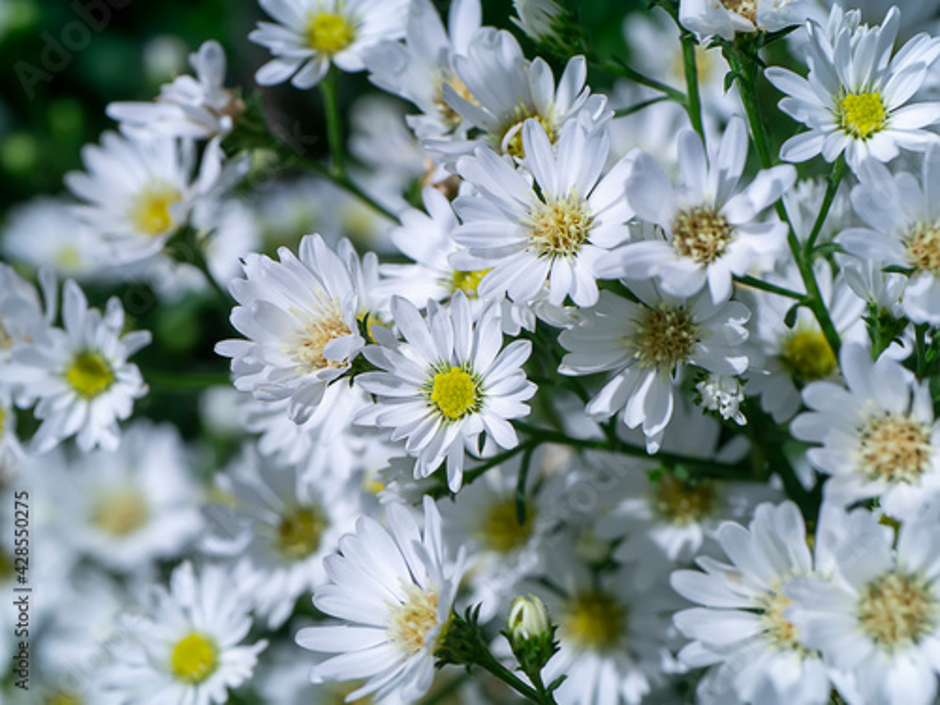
- length of the out-of-focus white flower at x=702, y=217: 2.7 cm
- the out-of-focus white flower at x=702, y=217 distance from lens: 21.1 cm
- the out-of-focus white flower at x=702, y=217 distance from the yellow flower center at x=897, y=610: 5.4 cm
